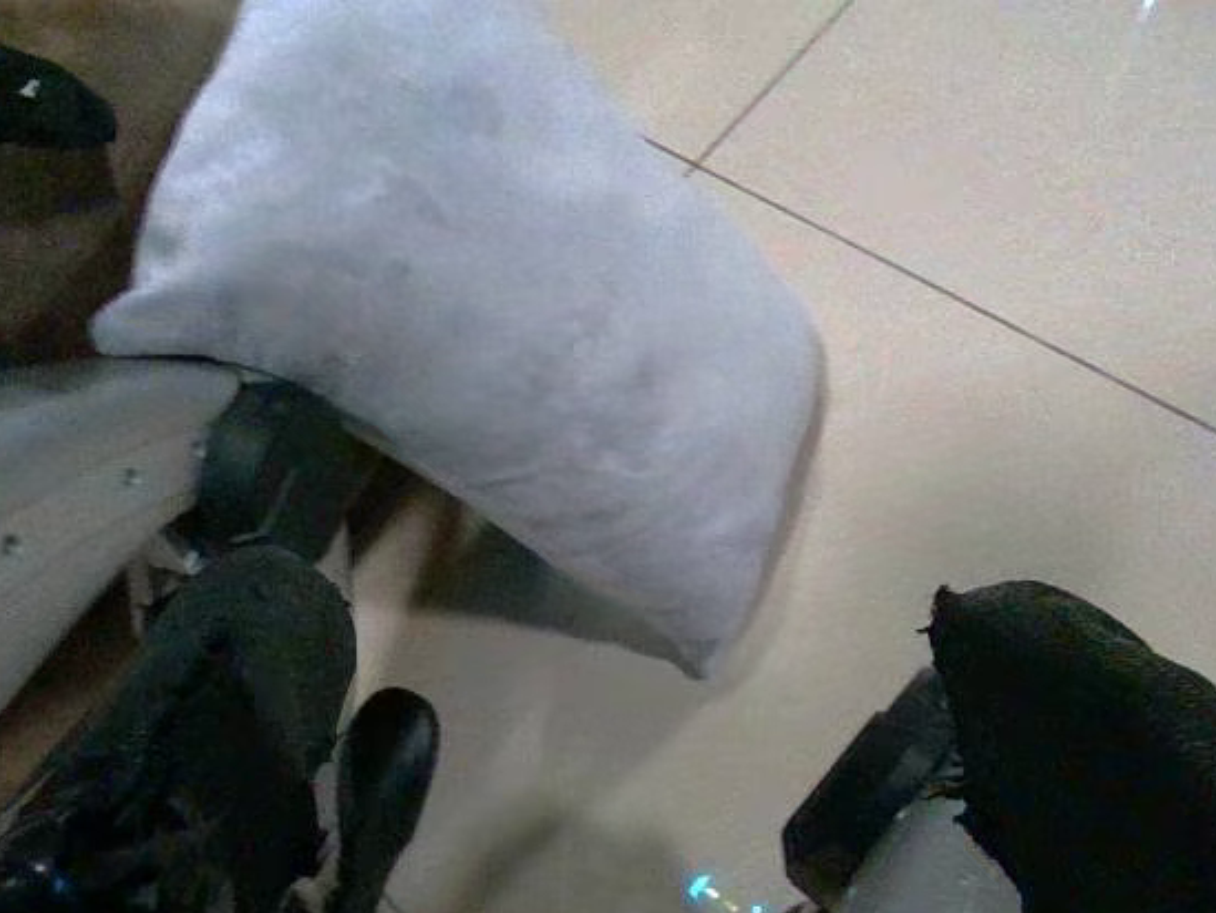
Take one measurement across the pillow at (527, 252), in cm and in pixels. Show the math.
True size ≈ 19.9 cm
Opposite edges: (413, 465), (608, 103)
Size in pixels = √((608 - 413)² + (465 - 103)²) = 411 px
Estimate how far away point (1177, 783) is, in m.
0.067
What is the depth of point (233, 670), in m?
0.074
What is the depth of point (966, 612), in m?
0.099
